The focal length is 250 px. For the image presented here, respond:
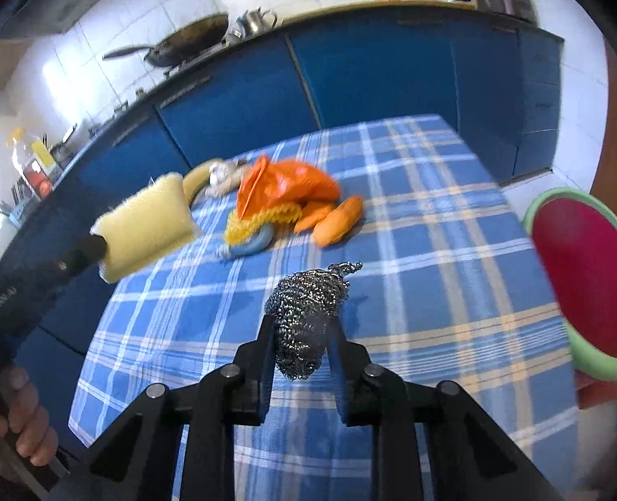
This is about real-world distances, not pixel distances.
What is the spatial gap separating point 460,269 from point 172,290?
30.4cm

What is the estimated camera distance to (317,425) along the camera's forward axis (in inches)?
5.24

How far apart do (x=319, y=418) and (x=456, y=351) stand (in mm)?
101

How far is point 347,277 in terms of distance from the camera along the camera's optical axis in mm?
205

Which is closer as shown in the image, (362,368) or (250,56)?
(362,368)

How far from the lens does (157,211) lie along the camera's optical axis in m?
0.141

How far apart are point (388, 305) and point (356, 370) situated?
0.111 m

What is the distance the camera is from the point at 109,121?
2.008 ft

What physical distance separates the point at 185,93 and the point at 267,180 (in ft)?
1.635

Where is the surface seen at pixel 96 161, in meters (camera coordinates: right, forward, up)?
(-0.643, 0.523, 0.283)

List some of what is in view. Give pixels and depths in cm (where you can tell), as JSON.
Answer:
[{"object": "orange plastic bag", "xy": [287, 185], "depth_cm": 22.8}, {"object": "steel wool scrubber", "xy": [308, 307], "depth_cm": 11.8}, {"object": "red stool", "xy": [581, 275]}]

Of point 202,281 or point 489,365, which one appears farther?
point 202,281

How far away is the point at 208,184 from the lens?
1.457ft

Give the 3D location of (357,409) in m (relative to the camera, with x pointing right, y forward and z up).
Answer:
(0.015, 0.062, -0.047)

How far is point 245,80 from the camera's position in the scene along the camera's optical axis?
19.75 inches

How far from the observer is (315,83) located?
1.756ft

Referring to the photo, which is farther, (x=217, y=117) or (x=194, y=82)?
(x=217, y=117)

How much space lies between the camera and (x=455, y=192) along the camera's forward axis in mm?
229
